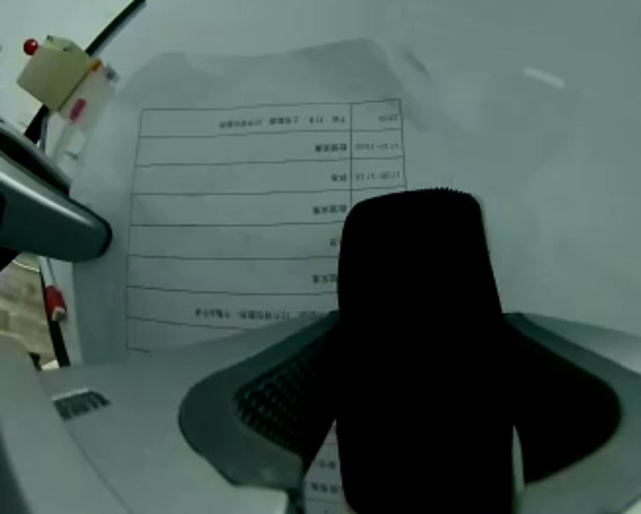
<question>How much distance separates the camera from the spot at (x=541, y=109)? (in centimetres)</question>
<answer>10.8 centimetres</answer>
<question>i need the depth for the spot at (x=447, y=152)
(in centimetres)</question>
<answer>12.7 centimetres</answer>
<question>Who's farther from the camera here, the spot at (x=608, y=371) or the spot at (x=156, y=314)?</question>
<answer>the spot at (x=156, y=314)</answer>
